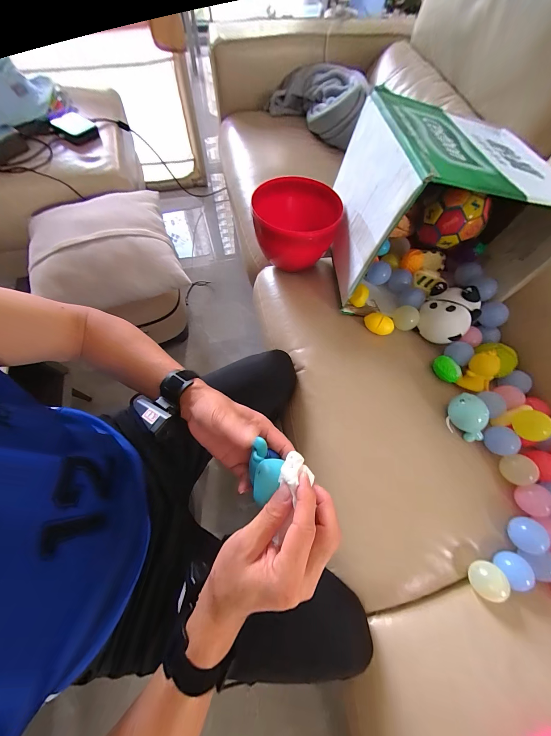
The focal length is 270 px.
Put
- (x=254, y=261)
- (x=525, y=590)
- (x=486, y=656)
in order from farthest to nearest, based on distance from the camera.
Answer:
(x=254, y=261), (x=525, y=590), (x=486, y=656)

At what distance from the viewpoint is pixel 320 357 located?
567 millimetres

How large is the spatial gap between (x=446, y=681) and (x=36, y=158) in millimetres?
1505

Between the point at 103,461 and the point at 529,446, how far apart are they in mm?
729

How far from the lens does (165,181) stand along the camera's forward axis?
4.384ft

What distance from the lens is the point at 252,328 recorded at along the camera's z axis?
1.144 meters

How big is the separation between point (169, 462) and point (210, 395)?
249 millimetres

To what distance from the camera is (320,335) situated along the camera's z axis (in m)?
0.584

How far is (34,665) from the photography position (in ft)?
0.714

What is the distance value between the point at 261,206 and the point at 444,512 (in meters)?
0.801

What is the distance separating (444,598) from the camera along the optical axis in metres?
0.439

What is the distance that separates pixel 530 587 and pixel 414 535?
0.182 meters

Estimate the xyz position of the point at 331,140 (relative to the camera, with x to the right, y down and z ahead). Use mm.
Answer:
(197, -807, 945)

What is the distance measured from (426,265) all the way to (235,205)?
0.607 metres

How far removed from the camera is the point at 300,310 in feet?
2.060

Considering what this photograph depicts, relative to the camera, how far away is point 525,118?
2.405 ft

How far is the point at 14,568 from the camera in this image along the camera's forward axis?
0.705 feet

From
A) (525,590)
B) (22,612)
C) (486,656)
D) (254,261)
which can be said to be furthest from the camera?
(254,261)

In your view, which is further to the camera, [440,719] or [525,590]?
[525,590]

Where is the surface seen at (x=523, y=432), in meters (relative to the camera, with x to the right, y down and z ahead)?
(0.447, 0.116, 0.481)

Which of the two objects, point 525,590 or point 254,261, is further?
point 254,261

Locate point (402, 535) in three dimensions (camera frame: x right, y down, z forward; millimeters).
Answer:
(227, 297, 474)

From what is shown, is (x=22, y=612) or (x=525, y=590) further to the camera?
(x=525, y=590)
